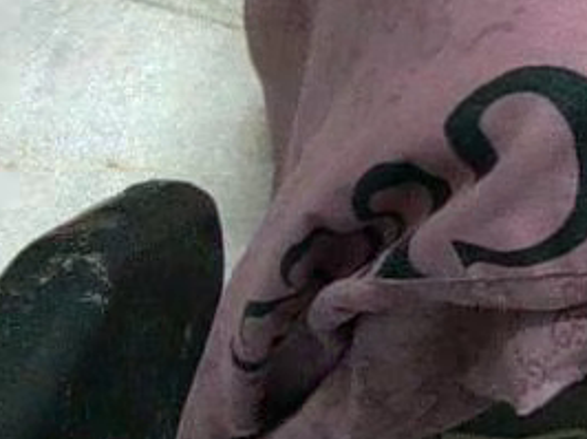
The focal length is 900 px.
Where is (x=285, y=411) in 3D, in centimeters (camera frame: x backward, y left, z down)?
(-36.8, 0.2, 7.7)

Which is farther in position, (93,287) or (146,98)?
(146,98)

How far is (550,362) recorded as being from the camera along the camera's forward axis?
0.187 metres

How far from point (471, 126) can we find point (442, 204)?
2.3cm

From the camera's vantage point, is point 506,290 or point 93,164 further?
point 93,164

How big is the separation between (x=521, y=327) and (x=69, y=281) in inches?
5.38

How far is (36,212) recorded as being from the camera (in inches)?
25.13

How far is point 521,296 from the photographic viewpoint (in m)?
0.176

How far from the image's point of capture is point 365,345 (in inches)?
10.74

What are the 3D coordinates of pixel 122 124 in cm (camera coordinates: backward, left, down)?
(-65.9, 11.9, -6.8)

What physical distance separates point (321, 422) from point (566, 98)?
206 mm

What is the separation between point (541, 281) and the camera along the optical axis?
0.169 metres

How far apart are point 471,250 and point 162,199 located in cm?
9.4

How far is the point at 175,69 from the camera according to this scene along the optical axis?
67.2 cm

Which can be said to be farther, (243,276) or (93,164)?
(93,164)

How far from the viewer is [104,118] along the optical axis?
0.662m

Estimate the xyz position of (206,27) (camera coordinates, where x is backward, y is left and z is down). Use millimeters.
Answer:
(-684, 64, -144)

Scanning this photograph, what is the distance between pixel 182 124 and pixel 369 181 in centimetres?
46.7

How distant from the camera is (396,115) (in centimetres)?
18.6

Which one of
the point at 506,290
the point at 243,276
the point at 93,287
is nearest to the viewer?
the point at 93,287

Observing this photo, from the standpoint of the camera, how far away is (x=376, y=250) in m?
0.219

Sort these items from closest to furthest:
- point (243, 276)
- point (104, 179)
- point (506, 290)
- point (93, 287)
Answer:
point (93, 287), point (506, 290), point (243, 276), point (104, 179)

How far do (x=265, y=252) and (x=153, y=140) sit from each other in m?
0.408
